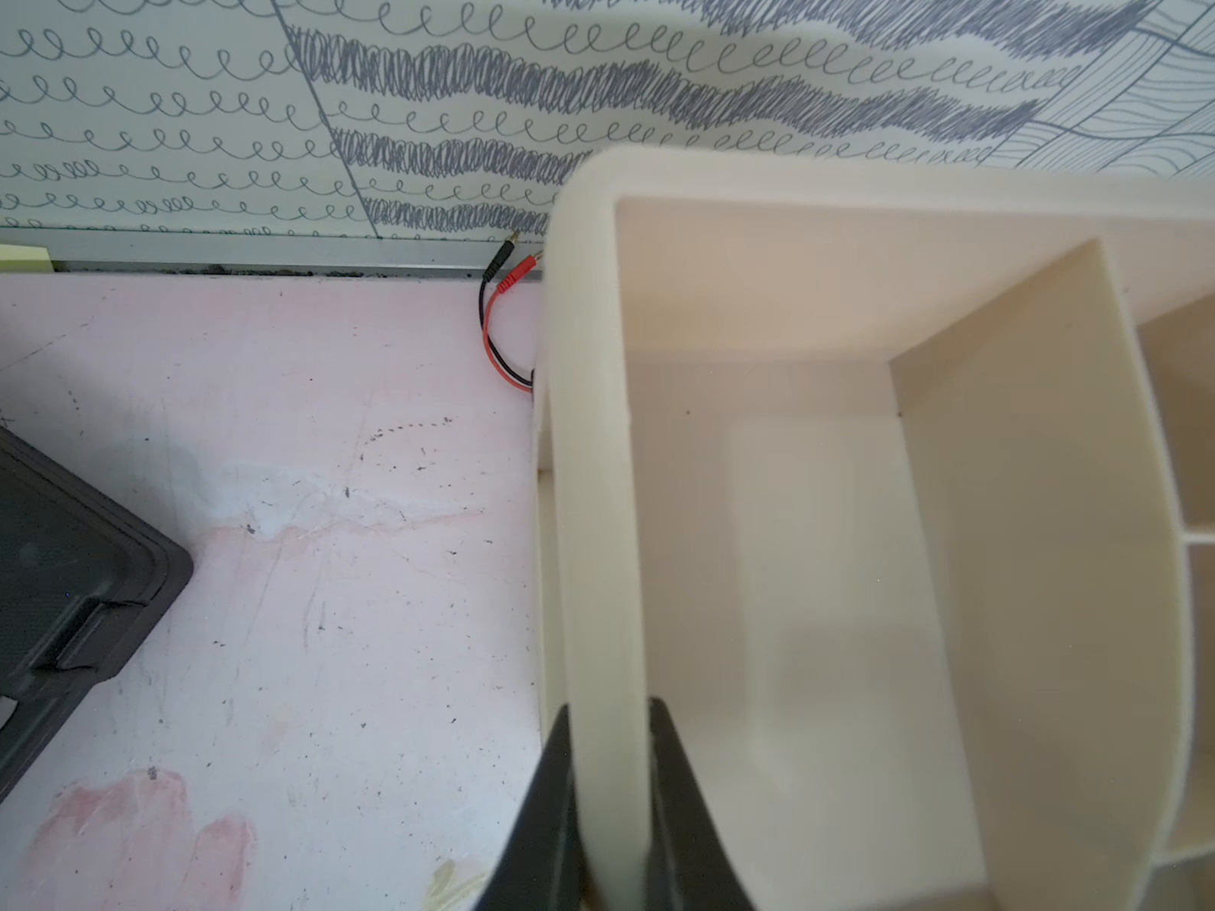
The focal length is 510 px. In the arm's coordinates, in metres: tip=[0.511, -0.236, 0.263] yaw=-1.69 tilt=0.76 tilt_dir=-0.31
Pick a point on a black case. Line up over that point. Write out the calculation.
Black case: pixel (37, 580)
Going straight down, the gripper lands at: (613, 733)
Error right in the picture ≈ -0.235 m
Error up in the picture ≈ 0.031 m
Picture right, in the arm's axes = (cos(yaw), sin(yaw)) = (cos(-1.69), sin(-1.69)) = (-0.119, -0.993)
Picture up, in the arm's axes = (-sin(yaw), cos(yaw)) = (0.993, -0.119)
Move = error right × picture right + error up × picture up = -0.235 × (-0.119, -0.993) + 0.031 × (0.993, -0.119) = (0.059, 0.230) m
New position = tip + move = (0.511, -0.236) + (0.059, 0.230) = (0.570, -0.006) m
Length of the move = √(0.059² + 0.230²) = 0.237 m
Lined up to begin with (within 0.02 m)? 0.237 ≥ 0.02, so no
